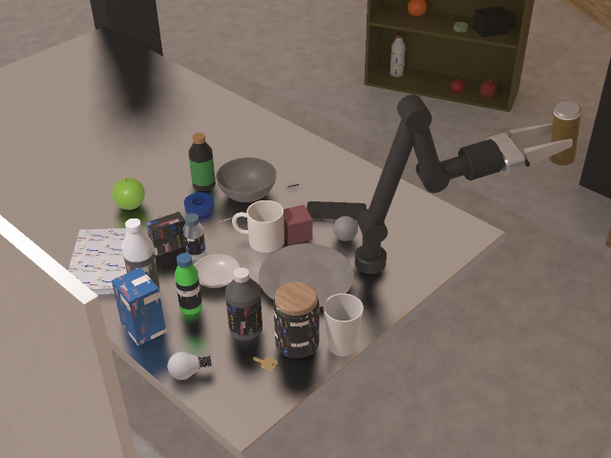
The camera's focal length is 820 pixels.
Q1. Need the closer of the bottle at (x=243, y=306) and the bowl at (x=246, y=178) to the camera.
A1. the bottle

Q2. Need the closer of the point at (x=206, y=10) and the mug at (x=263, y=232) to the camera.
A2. the mug at (x=263, y=232)

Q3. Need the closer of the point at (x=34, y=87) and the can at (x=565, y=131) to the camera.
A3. the can at (x=565, y=131)

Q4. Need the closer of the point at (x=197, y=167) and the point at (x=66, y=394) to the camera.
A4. the point at (x=66, y=394)

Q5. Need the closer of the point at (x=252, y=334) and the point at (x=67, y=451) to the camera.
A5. the point at (x=67, y=451)

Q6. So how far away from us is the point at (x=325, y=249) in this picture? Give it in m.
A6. 1.82 metres

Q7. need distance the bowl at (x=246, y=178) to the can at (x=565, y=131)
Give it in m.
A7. 0.78 metres

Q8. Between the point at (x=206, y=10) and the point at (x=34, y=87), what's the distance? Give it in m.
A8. 2.08 metres

